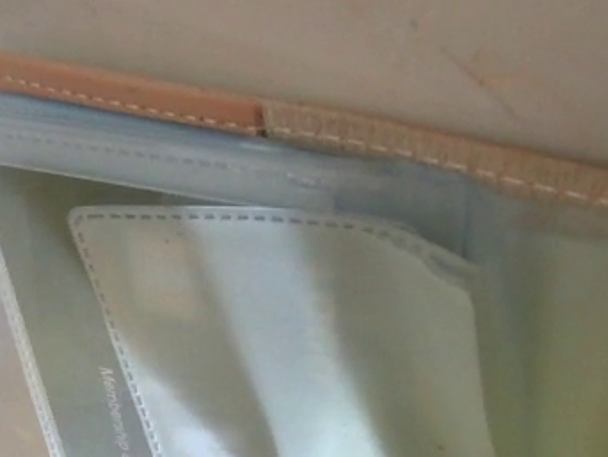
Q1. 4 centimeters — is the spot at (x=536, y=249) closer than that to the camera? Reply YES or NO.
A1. NO

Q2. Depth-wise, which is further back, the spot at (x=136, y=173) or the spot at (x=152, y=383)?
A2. the spot at (x=152, y=383)

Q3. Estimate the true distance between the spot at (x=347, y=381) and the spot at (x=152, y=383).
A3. about 3.6 centimeters

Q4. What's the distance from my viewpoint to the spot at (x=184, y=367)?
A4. about 9.5 centimeters

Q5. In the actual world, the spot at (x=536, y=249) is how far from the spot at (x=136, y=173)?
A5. about 4.5 centimeters

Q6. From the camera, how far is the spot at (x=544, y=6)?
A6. about 5.9 centimeters

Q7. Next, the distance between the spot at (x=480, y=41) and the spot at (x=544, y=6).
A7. about 0.7 centimeters

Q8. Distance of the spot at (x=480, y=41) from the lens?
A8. about 6.4 centimeters

